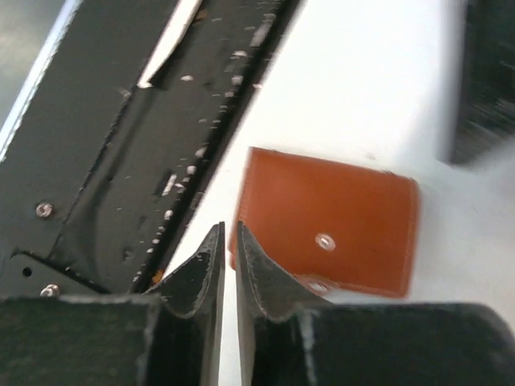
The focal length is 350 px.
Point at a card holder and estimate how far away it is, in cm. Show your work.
Location: (327, 224)
Opposite edges: (235, 211), (416, 244)
Span in the image = sqrt((416 - 235)**2 + (244 - 211)**2) = 184 px
Real span ~ 10.8 cm
Distance from the camera = focal length * real span / span in the image = 350 * 10.8 / 184 = 20.5 cm
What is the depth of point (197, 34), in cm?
23.1
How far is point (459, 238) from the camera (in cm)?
22.8
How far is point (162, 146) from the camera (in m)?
0.231
